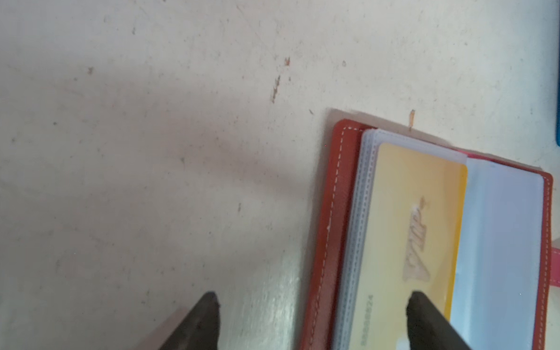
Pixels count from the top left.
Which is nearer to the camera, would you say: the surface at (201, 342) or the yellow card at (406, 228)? The surface at (201, 342)
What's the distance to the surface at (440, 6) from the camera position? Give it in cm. Roughly 14.3 cm
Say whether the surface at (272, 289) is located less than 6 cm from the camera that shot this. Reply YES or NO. NO
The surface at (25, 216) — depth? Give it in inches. Roughly 3.8 in
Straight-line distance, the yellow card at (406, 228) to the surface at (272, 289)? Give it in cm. Roughly 5.8 cm
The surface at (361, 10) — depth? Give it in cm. Roughly 12.7 cm
